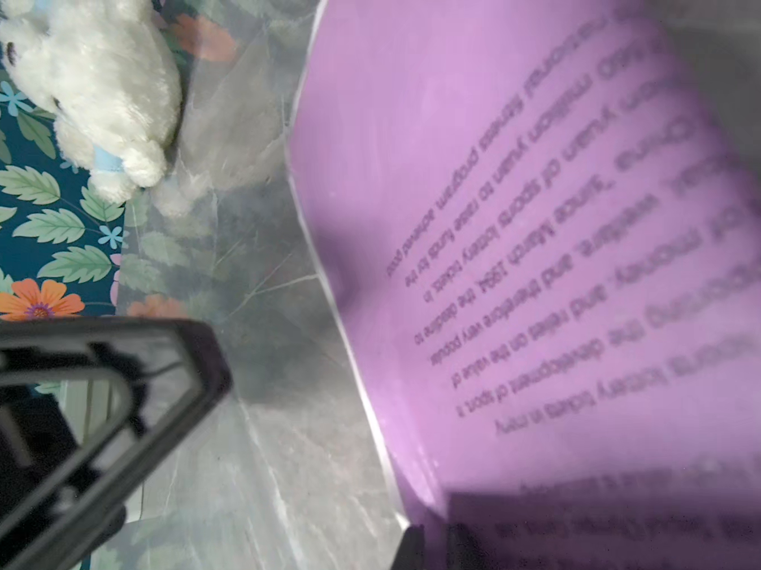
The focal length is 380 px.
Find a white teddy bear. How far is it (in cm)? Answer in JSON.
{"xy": [95, 88], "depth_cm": 29.3}
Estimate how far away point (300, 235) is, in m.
0.171
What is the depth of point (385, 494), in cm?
11.9
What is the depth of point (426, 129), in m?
0.087
